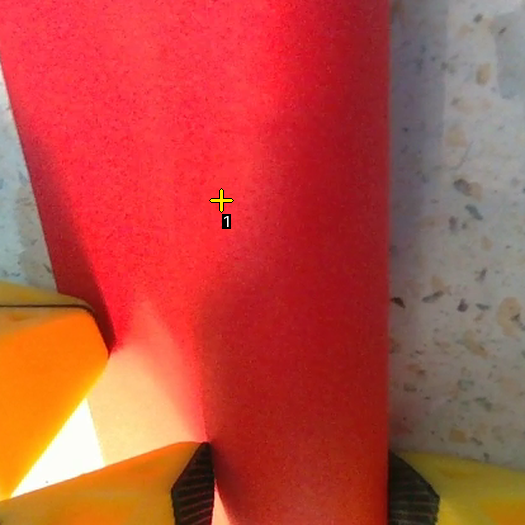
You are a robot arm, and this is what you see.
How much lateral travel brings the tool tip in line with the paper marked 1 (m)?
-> 0.011 m left
